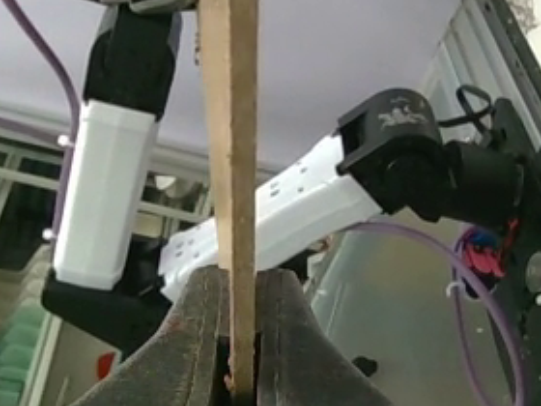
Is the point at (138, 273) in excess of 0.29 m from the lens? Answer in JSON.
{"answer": true}
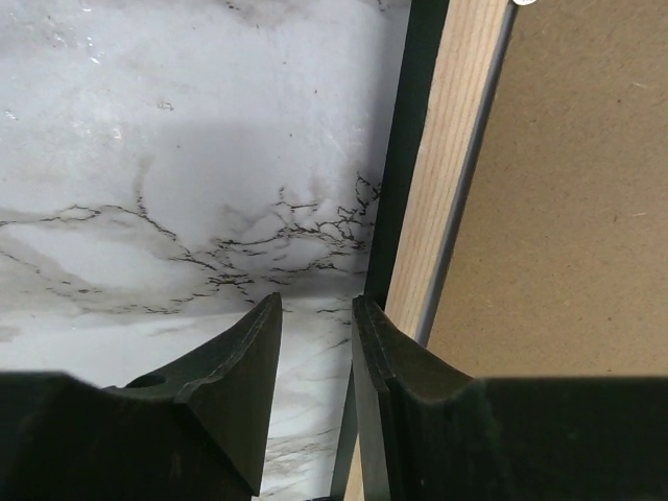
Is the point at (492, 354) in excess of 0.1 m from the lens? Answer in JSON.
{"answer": true}
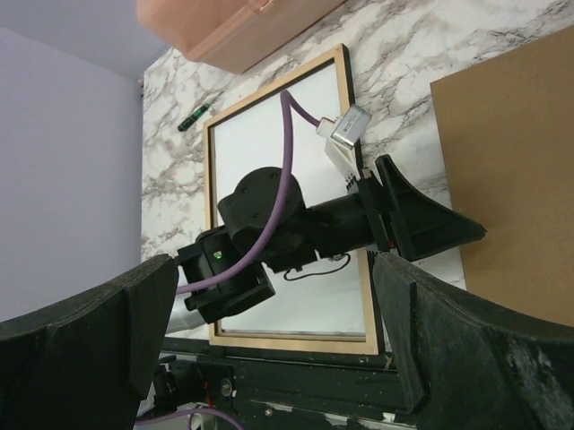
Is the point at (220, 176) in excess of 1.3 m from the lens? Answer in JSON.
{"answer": false}
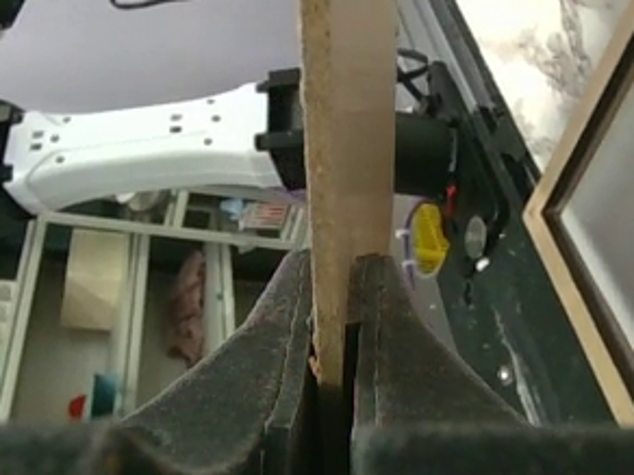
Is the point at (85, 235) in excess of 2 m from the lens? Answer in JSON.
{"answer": true}
